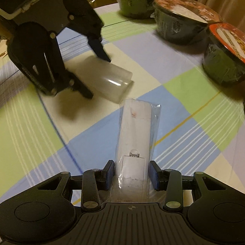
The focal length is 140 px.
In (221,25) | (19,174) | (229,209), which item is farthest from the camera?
(221,25)

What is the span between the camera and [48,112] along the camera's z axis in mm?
193

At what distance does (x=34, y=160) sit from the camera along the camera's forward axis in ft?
0.538

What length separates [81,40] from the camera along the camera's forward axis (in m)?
0.263

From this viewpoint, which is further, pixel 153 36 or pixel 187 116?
pixel 153 36

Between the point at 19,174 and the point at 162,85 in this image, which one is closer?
the point at 19,174

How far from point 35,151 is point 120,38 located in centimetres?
26.6

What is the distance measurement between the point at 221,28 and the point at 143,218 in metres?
0.321

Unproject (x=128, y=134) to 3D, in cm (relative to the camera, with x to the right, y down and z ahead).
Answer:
(0.6, 1.3, 15.5)

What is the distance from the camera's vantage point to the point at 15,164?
0.158 m

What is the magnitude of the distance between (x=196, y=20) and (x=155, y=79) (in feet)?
0.478

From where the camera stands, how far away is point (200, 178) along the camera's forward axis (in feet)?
0.245

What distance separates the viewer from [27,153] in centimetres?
16.7

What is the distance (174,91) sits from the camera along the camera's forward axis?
0.704 feet

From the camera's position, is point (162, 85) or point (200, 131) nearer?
point (200, 131)

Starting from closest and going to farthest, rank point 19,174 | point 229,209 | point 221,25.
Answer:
point 229,209 → point 19,174 → point 221,25

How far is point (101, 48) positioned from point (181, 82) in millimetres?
145

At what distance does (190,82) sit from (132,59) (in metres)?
0.111

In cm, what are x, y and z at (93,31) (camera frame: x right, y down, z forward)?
(-4.3, -12.9, 16.8)

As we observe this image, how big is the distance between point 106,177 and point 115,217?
4.9 cm

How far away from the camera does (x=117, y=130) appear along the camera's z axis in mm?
185

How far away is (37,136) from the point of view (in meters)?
0.178

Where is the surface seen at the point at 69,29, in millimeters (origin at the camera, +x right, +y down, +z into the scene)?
(-137, -234, 284)
